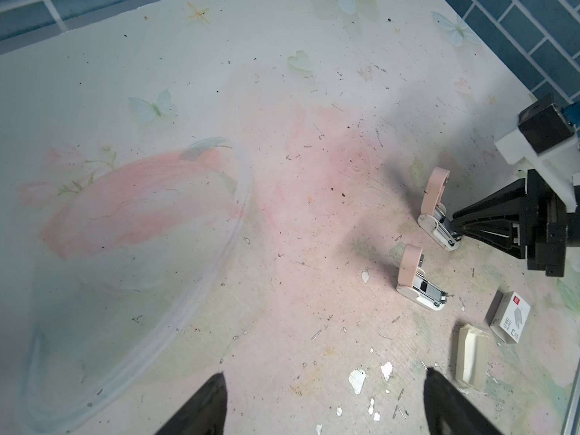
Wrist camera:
How far does the cream tray at <471, 354> sit from the gripper fingertips?
A) 0.575 m
B) 1.238 m
C) 2.663 m
D) 0.267 m

D

Would the gripper still be short of the white box at <509, 318> after advancing 0.3 m in the direction it points?
A) No
B) Yes

A

Left or right of the claw is the white box at <509, 318>?
A) right
B) left

A

